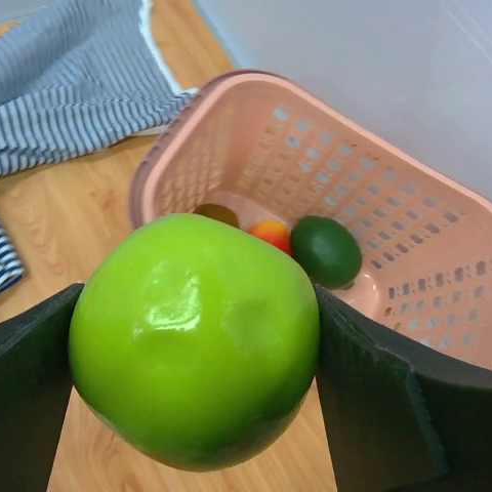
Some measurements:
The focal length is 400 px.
Question: For a 45 mm opening, is the apple at column 195, row 327 narrow enough? Answer yes or no.
Answer: no

Question: The apple at column 195, row 327 — depth, in mm?
Answer: 97 mm

